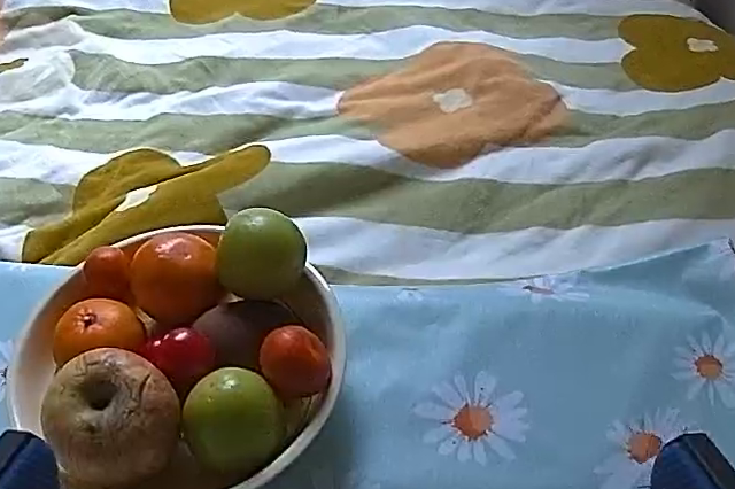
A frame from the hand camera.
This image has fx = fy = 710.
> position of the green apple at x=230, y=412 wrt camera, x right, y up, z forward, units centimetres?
(-5.8, -8.4, 33.3)
